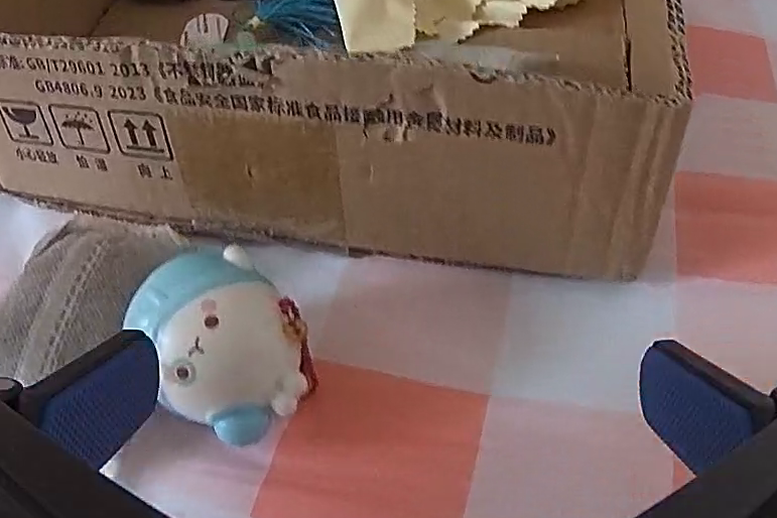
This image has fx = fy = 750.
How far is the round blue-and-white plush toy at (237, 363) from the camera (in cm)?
19.9
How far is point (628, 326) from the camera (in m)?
0.23
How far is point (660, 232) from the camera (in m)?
0.26
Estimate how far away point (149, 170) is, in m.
0.24
